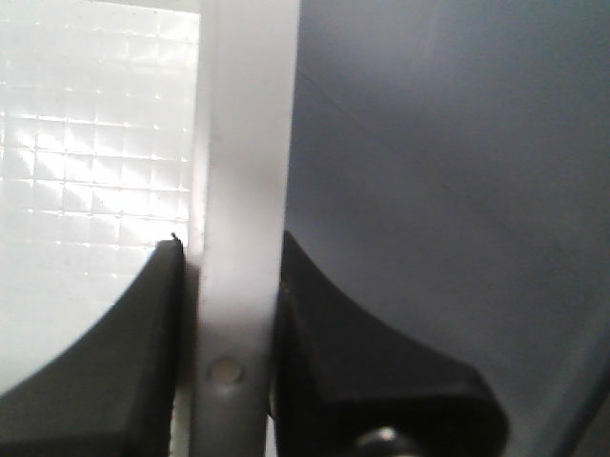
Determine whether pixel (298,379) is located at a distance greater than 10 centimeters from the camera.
no

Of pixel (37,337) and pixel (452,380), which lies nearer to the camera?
pixel (452,380)

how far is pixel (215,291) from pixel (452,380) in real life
around 4.8 centimeters

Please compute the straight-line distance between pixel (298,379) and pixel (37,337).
around 27.4 centimeters

